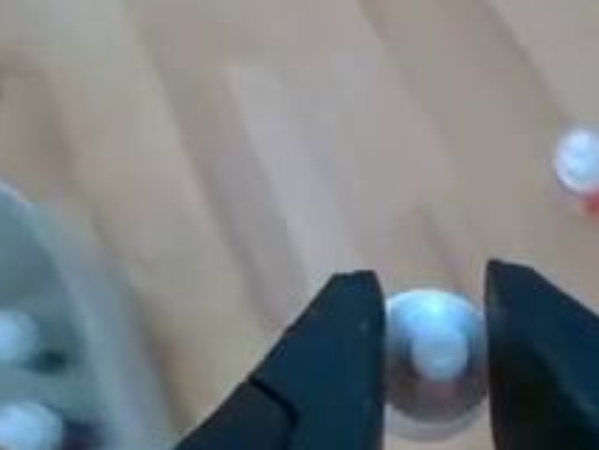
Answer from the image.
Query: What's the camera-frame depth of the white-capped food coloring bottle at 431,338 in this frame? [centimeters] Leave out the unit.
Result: 10.1
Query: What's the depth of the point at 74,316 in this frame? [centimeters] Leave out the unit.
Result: 35.9
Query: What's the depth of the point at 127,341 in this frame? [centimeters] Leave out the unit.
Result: 34.5
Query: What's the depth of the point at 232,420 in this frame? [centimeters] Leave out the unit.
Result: 7.1
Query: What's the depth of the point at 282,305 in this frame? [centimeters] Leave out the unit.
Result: 34.4
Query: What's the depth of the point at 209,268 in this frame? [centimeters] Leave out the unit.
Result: 35.7
